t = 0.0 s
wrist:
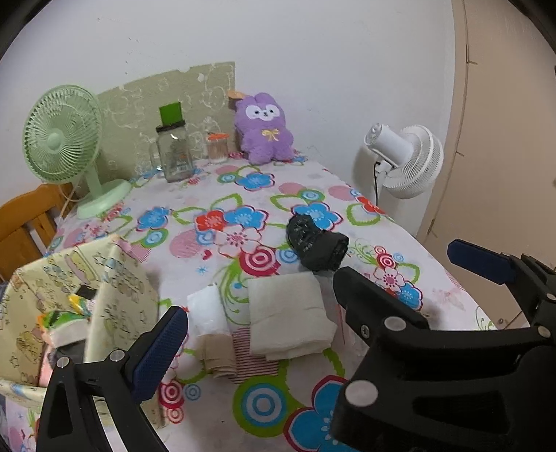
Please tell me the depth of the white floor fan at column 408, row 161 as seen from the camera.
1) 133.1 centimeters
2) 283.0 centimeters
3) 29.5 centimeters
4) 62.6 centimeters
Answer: 4)
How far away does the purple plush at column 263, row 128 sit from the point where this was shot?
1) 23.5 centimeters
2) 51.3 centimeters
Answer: 2)
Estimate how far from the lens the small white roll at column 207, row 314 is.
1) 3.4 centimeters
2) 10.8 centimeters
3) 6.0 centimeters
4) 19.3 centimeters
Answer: 4)
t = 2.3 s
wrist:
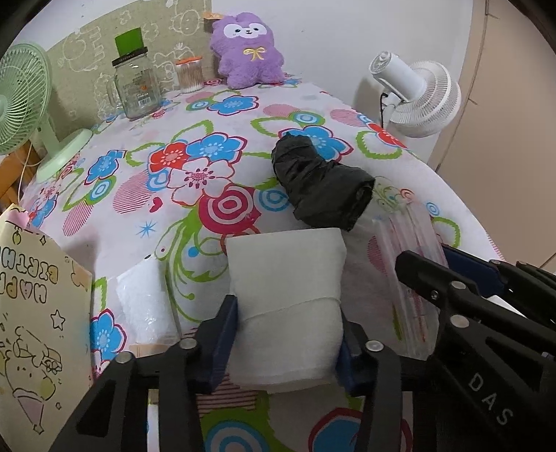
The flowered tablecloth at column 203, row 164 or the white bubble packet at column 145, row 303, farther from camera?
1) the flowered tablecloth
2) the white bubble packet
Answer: 1)
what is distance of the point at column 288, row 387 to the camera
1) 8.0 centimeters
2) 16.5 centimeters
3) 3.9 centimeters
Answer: 1)
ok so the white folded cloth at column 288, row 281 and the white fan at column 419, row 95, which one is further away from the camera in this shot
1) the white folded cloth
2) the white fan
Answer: 2)
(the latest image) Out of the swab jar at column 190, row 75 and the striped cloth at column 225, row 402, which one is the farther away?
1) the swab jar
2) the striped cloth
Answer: 1)
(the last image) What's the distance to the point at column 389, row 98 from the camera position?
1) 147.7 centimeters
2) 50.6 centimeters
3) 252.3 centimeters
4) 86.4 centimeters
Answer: 2)
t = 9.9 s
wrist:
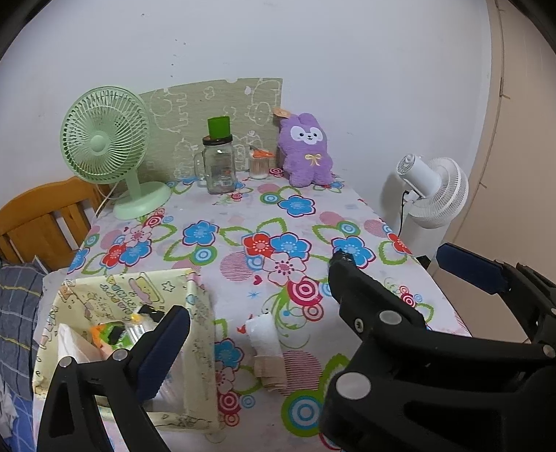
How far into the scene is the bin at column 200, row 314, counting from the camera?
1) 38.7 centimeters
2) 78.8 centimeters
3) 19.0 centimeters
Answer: 3)
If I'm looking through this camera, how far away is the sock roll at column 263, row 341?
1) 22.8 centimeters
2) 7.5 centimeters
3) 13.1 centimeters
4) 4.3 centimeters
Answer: 1)
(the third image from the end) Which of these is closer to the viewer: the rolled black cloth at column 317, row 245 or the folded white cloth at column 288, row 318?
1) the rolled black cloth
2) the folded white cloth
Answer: 2)
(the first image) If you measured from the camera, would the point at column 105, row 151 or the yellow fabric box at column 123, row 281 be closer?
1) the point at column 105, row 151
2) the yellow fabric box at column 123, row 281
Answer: 2)
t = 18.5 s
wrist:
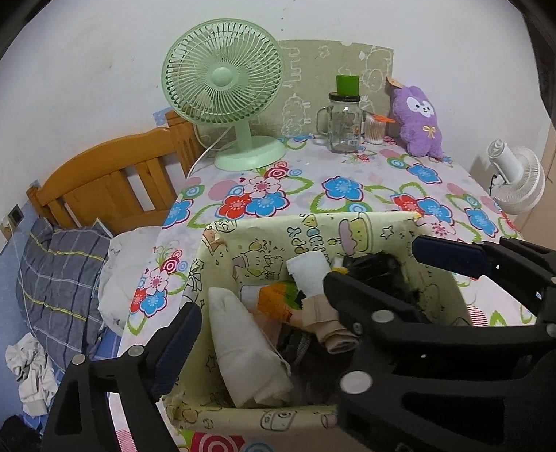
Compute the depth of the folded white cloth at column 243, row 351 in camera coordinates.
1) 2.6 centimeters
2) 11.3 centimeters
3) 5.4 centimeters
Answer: 2)
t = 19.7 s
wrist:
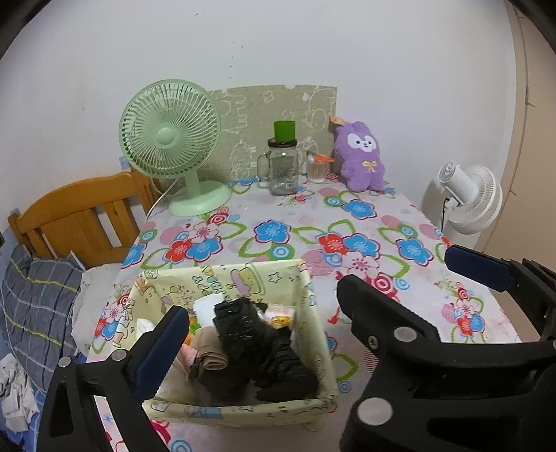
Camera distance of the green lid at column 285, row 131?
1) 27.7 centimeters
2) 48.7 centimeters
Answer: 2)
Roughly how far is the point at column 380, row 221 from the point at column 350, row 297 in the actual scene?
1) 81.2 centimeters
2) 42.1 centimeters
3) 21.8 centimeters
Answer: 2)
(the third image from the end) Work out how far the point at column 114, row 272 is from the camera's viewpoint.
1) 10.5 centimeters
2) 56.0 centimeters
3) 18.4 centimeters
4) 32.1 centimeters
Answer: 4)
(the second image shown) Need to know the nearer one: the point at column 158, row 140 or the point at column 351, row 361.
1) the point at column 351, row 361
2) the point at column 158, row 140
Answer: 1)
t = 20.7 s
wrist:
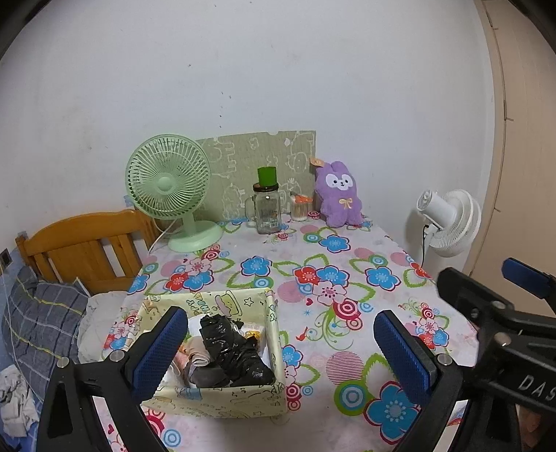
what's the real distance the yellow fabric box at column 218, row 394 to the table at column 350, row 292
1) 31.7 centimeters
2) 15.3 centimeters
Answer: 1)
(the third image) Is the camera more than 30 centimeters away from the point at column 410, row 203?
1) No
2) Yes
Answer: 2)
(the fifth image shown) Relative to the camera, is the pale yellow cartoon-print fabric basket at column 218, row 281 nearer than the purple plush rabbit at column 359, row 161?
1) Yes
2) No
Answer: 1)
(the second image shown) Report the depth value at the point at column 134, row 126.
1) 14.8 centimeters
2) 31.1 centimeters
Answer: 2)
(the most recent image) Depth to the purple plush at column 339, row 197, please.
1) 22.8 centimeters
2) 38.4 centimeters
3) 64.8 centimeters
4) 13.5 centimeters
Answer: 3)
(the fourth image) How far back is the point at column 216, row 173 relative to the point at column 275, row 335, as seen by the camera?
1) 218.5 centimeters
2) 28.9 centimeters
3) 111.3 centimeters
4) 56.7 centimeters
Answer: 2)
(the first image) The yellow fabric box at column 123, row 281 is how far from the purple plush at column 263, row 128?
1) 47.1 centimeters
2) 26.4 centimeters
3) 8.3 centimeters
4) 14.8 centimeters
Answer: 1)
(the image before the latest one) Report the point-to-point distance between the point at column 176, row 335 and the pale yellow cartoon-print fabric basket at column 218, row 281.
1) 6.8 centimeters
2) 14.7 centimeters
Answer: 2)
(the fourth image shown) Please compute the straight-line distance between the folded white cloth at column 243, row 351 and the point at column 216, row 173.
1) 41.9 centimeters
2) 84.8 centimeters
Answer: 1)
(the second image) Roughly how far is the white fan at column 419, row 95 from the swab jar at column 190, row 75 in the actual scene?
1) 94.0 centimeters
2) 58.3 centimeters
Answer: 2)
